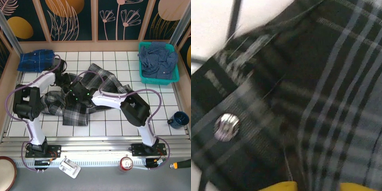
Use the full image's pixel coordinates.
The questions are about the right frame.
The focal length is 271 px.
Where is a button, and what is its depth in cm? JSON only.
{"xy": [226, 126], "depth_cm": 13.9}
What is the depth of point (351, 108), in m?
0.139
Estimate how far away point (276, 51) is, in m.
0.143
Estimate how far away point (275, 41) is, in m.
0.143
